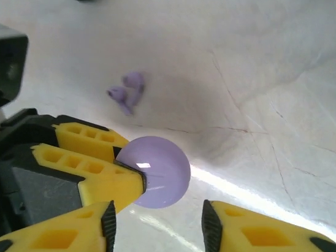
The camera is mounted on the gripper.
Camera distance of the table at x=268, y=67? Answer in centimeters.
14.6 cm
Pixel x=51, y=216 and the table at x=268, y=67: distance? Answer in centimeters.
15.0 cm
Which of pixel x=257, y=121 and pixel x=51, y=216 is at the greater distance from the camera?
Pixel x=257, y=121
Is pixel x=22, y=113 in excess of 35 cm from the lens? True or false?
False
